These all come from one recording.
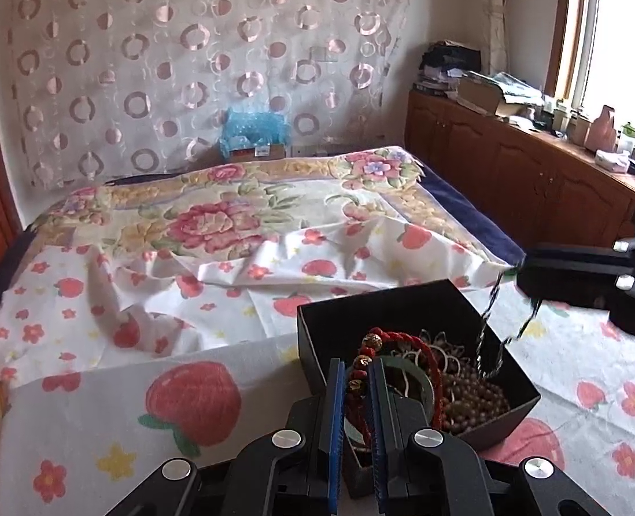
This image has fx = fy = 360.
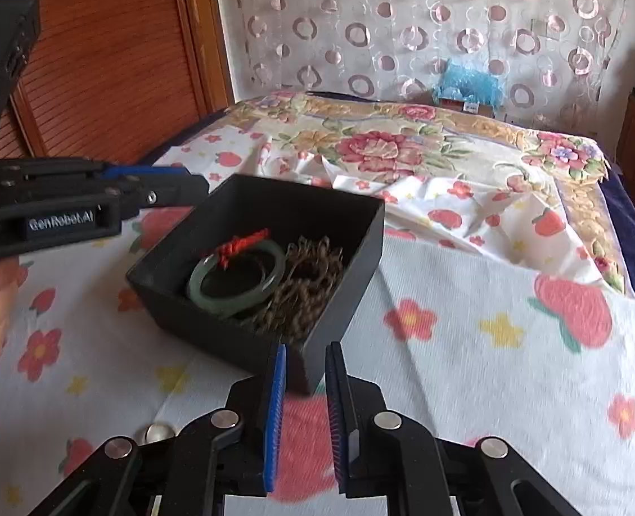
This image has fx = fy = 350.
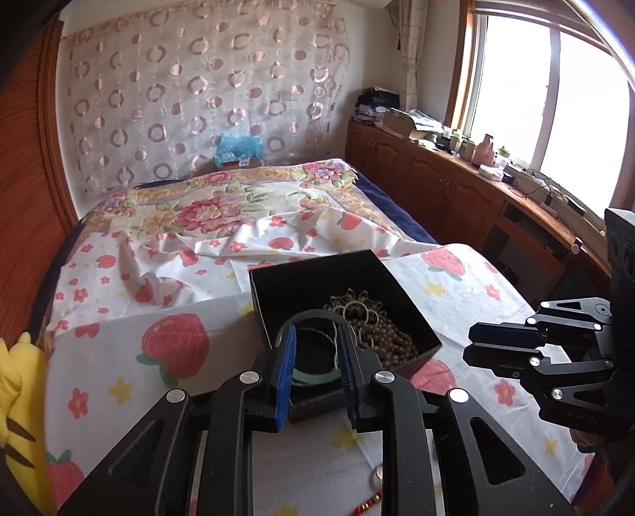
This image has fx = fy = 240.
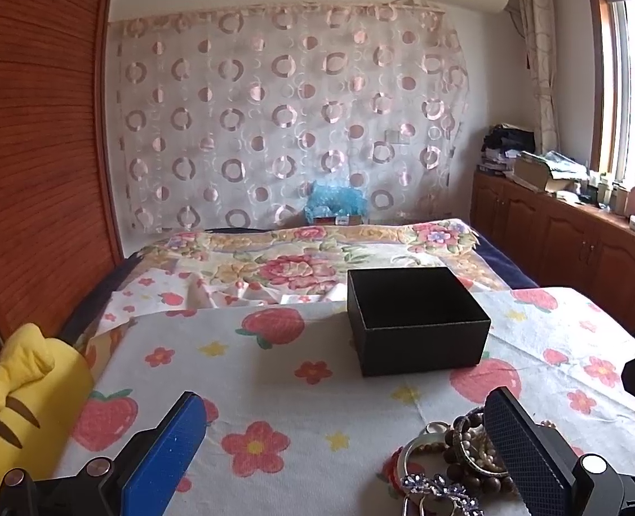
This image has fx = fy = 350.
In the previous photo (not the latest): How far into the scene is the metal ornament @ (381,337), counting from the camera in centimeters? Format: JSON {"value_cm": 21.2}
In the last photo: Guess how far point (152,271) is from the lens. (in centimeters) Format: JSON {"value_cm": 111.0}
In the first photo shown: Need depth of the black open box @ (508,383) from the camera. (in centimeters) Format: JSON {"value_cm": 20.8}
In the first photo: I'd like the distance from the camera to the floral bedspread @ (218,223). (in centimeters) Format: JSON {"value_cm": 100.6}
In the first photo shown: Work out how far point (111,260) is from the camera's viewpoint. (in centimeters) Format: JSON {"value_cm": 80.2}
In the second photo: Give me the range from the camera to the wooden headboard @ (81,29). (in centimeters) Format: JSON {"value_cm": 64.2}
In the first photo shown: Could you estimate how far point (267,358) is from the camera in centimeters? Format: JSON {"value_cm": 27.8}
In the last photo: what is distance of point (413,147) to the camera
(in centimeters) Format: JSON {"value_cm": 210.1}
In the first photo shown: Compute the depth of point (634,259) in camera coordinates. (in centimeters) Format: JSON {"value_cm": 11.2}
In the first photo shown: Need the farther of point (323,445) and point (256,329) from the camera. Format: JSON {"value": "point (256,329)"}
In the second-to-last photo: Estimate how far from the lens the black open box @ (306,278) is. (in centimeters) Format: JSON {"value_cm": 23.4}
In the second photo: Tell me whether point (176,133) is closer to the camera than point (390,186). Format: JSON {"value": false}
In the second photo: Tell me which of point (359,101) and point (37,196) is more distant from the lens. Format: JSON {"value": "point (359,101)"}
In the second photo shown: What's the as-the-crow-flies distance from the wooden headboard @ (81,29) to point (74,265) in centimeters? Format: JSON {"value_cm": 84.4}
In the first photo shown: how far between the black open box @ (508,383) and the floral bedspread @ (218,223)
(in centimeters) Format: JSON {"value_cm": 91.9}
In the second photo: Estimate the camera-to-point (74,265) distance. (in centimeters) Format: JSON {"value_cm": 29.6}
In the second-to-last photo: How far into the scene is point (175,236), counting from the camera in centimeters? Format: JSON {"value_cm": 73.1}
